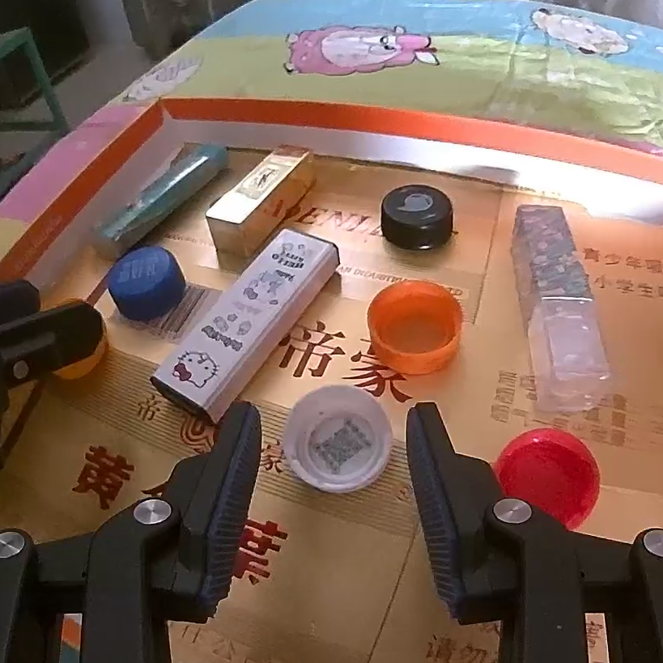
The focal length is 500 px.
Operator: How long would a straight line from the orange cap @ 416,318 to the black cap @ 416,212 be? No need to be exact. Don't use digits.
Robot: five centimetres
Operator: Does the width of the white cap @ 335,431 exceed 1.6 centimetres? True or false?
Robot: true
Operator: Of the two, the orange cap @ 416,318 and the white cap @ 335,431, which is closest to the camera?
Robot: the white cap
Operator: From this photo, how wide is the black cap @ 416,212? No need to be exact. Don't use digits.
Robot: three centimetres
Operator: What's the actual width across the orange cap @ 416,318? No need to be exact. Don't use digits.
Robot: three centimetres
